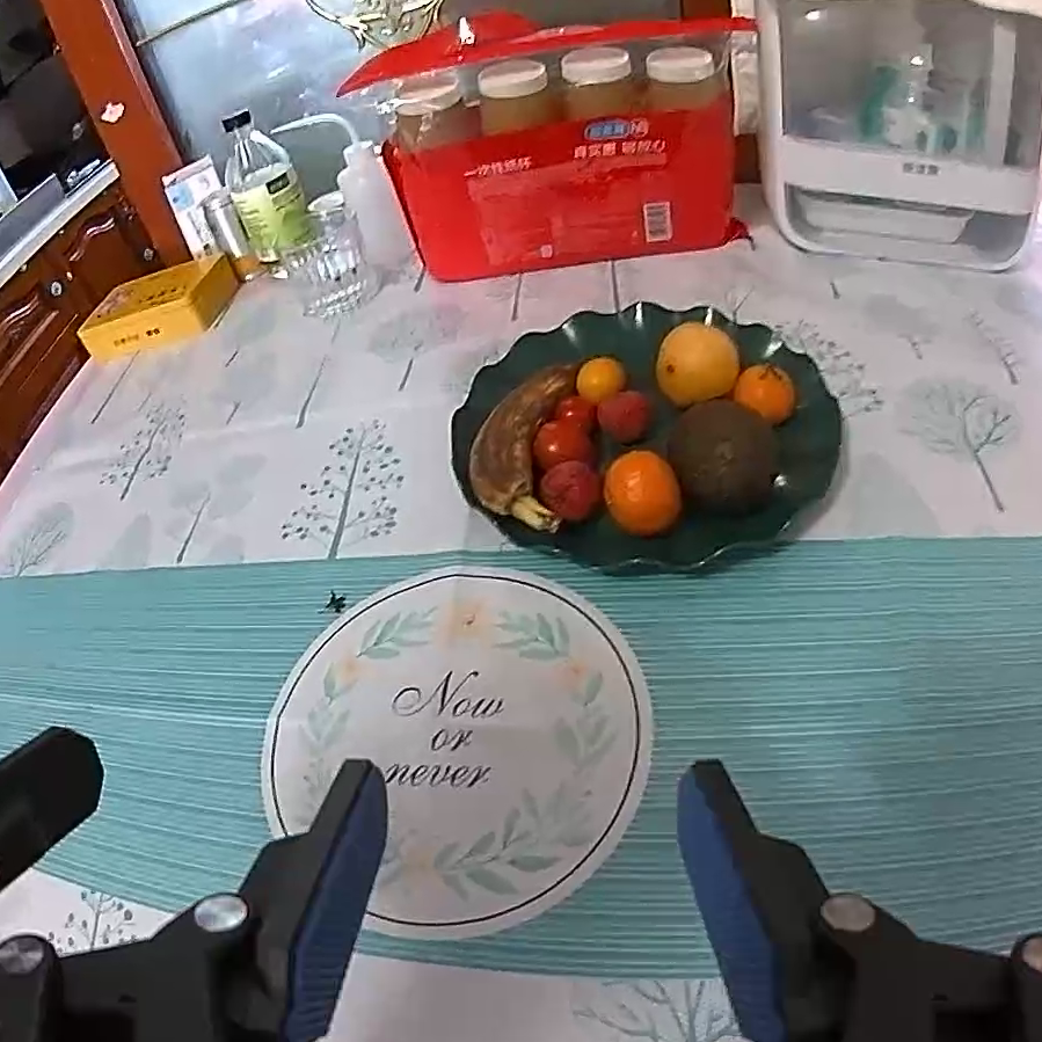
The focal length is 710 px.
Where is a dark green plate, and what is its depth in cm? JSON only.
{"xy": [699, 539], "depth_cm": 37.3}
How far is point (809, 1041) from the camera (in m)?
0.062
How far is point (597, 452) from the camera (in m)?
0.425
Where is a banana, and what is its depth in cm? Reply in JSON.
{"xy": [505, 439], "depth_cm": 40.0}
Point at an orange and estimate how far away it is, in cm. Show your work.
Pixel: (641, 487)
Edges: (631, 451), (652, 536)
Span in the image = √((652 - 631)² + (536 - 451)²) = 88 px
Physical span ≈ 4.6 cm
Distance from the camera = focal length × physical span / span in the image = 710 × 4.6 / 88 = 37.1 cm
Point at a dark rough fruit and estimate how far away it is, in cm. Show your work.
Pixel: (724, 456)
Edges: (705, 403), (745, 512)
Span in the image = √((745 - 705)² + (512 - 403)²) = 116 px
Physical span ≈ 6.2 cm
Distance from the camera = focal length × physical span / span in the image = 710 × 6.2 / 116 = 37.9 cm
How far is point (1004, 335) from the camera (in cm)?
44.8
